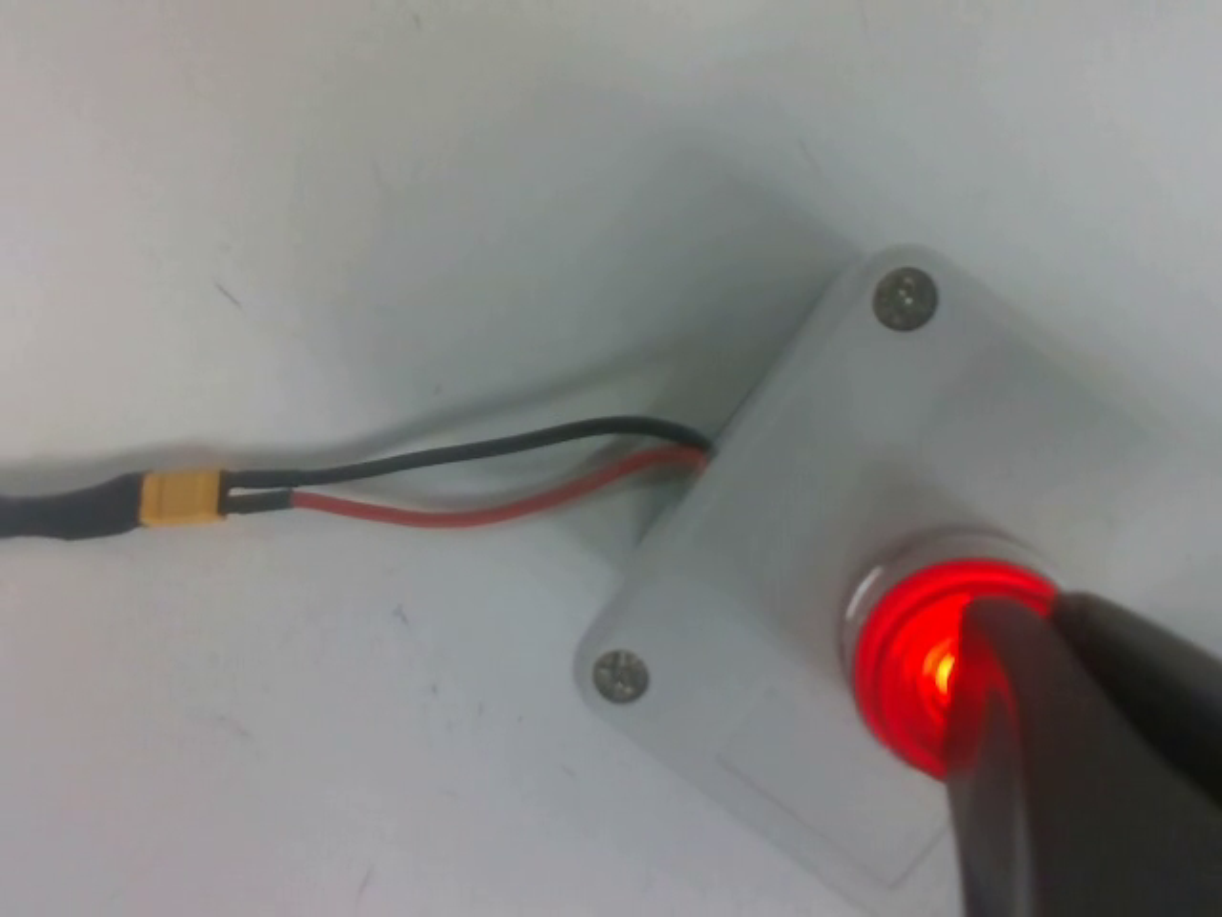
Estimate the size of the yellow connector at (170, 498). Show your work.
True size: about 1.5 cm
Edges: (143, 500), (219, 495)
Size in the image = sqrt((219 - 143)^2 + (500 - 495)^2) = 76 px
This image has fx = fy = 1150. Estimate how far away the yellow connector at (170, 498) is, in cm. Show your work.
Distance = focal length * true size / size in the image = 1150 * 1.5 / 76 = 22.7 cm
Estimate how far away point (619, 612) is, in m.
0.146
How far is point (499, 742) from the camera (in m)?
0.221
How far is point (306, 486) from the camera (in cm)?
21.8
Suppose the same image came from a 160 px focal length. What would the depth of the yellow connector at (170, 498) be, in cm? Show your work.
Distance = focal length * true size / size in the image = 160 * 1.5 / 76 = 3.2 cm
